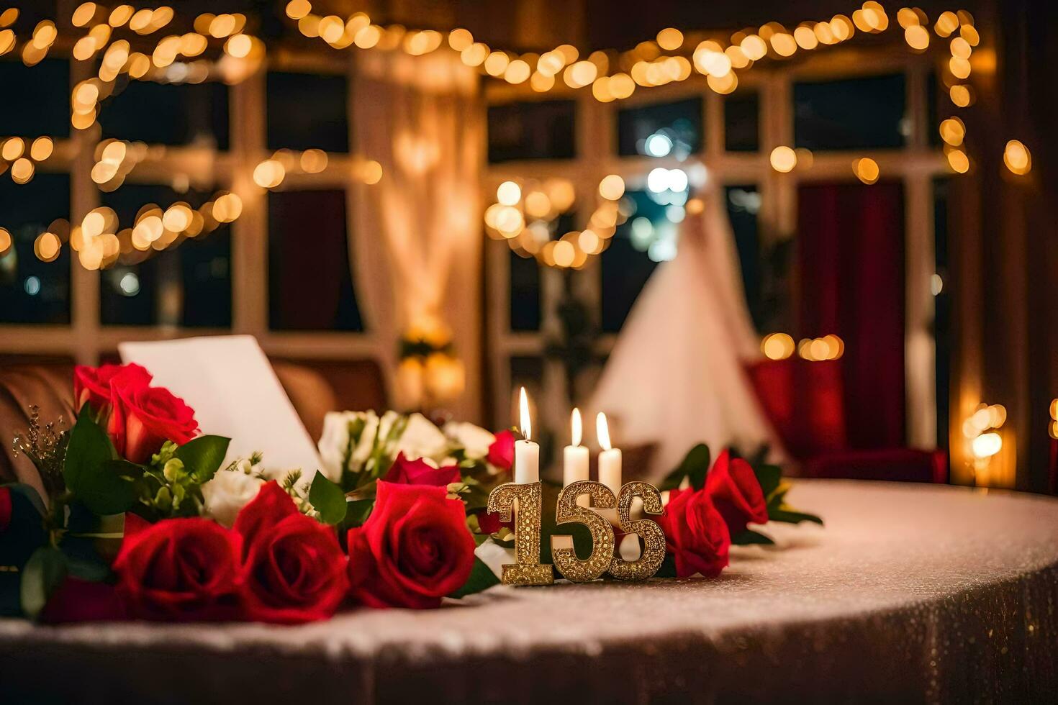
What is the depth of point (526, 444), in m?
1.016
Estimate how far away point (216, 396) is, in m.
1.709
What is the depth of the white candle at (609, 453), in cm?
110.5
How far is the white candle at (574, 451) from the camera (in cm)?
106.1
